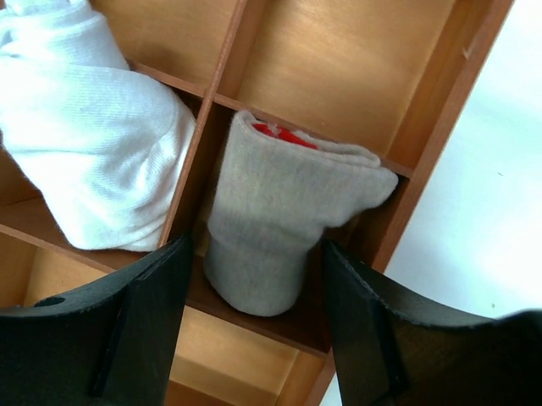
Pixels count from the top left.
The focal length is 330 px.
Relative to the camera, is pixel (x=517, y=294) nearer than pixel (x=450, y=41)?
(A) No
(B) Yes
Answer:
A
Pixel (x=438, y=82) or pixel (x=93, y=277), which one's closer?
(A) pixel (x=93, y=277)
(B) pixel (x=438, y=82)
Answer:
B
If I'm looking through this camera, how far away is pixel (x=310, y=287)?
(A) 11.0 inches
(B) 6.7 inches
Answer:
B
Does pixel (x=249, y=85) appear deeper in the image than pixel (x=460, y=111)?
(A) Yes
(B) No
Answer:
A
If you measured straight from pixel (x=450, y=41) to pixel (x=438, y=82) with a ruler, what would you get in inches?
Answer:
0.8 inches
Length of the straight line joining pixel (x=310, y=287) and pixel (x=249, y=85)?
(A) 6.7 inches
(B) 2.6 inches
(C) 1.7 inches
(D) 4.2 inches
Answer:
D
From pixel (x=460, y=111), how far is pixel (x=93, y=277)?
(A) 15.8 inches
(B) 4.1 inches
(C) 8.0 inches
Answer:
C
